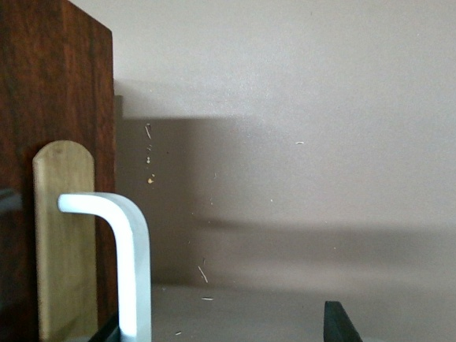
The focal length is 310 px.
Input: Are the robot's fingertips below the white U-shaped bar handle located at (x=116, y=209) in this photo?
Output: yes
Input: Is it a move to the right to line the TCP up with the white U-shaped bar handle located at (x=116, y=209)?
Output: no
